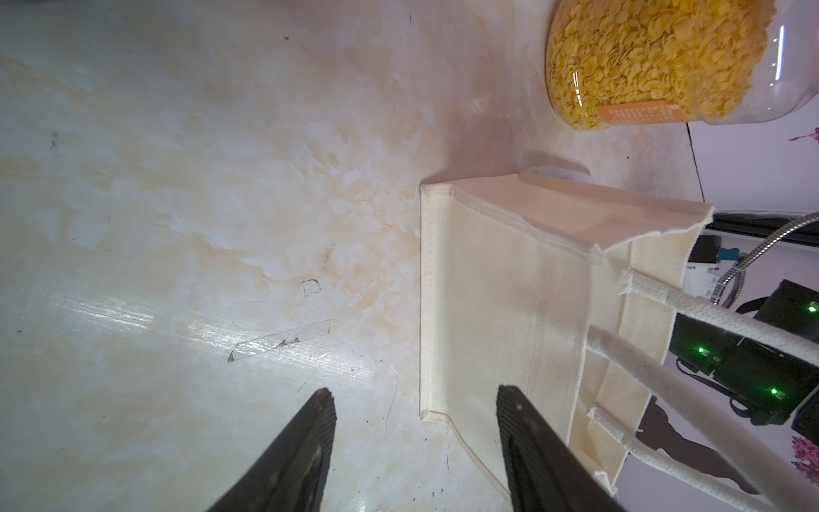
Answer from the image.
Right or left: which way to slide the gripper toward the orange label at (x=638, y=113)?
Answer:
Right
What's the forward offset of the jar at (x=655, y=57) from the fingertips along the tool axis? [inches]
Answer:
7.5in
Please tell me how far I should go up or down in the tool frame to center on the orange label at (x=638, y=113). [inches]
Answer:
Up 2.8in
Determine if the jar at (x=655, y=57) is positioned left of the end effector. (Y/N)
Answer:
N
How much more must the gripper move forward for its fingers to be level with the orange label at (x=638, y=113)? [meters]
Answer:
0.213m
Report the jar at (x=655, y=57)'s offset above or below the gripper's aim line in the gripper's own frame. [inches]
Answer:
Up 4.3in
